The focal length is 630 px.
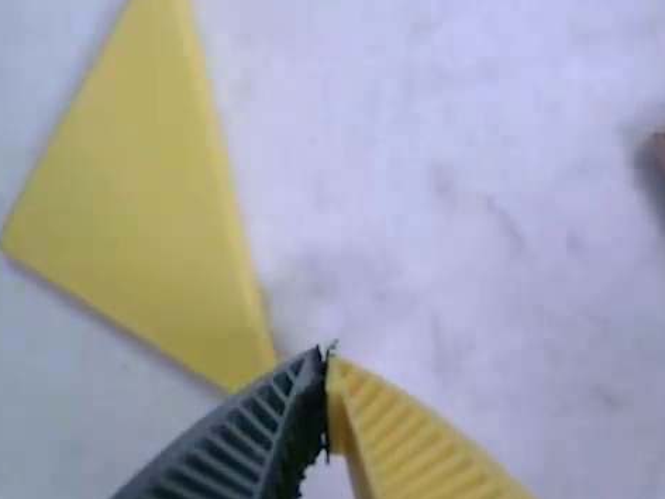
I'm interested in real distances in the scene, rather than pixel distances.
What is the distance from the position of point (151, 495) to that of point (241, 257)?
54mm

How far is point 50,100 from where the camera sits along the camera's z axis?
0.134m

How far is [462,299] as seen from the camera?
13.7cm

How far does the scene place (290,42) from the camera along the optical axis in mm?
131

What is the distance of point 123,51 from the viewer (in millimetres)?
126

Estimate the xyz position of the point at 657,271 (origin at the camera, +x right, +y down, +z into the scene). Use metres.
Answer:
(0.070, 0.005, 0.134)

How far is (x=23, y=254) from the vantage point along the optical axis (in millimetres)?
133

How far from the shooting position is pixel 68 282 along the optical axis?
0.133 m

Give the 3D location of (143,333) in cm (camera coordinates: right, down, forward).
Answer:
(-3.9, 1.7, 13.4)

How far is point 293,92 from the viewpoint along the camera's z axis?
5.20 inches

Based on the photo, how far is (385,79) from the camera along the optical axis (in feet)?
0.430

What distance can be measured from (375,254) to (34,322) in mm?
75

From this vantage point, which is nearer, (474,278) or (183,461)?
(183,461)

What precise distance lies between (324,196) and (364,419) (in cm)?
4.9

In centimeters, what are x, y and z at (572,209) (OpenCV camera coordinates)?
(5.1, -0.9, 13.3)

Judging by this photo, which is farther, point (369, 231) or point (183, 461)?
point (369, 231)

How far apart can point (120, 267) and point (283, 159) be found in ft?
0.131

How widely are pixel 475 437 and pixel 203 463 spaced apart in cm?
7.1

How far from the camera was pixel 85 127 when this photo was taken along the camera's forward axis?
12.8 centimetres

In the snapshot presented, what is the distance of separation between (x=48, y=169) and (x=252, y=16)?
0.051 meters
